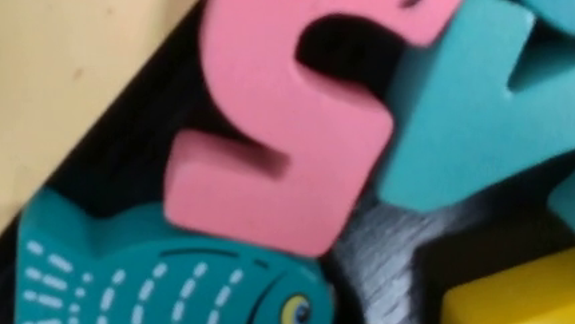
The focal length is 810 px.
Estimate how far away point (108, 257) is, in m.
0.09
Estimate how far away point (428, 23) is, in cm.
8.2
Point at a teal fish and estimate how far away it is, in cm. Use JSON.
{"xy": [162, 313], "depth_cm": 9.5}
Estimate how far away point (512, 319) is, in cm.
10.1
